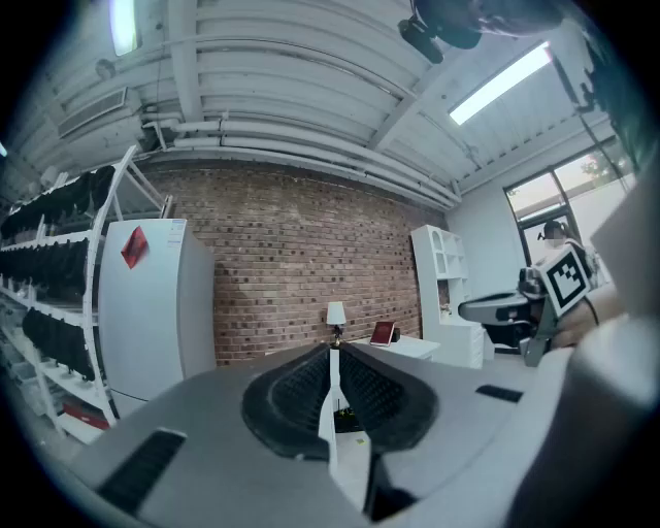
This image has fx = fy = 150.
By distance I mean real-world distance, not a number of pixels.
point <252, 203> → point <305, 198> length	51 centimeters
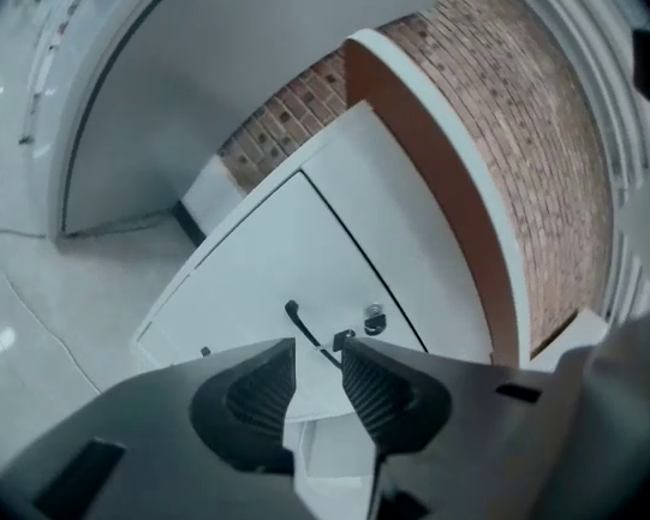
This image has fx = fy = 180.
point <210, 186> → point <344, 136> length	74 centimeters
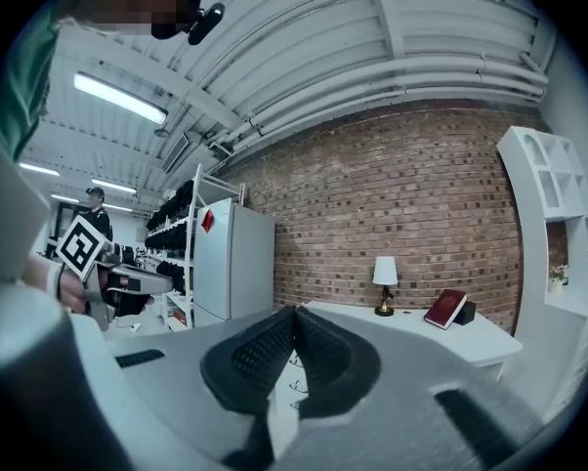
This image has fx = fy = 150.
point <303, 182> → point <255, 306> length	120 centimeters
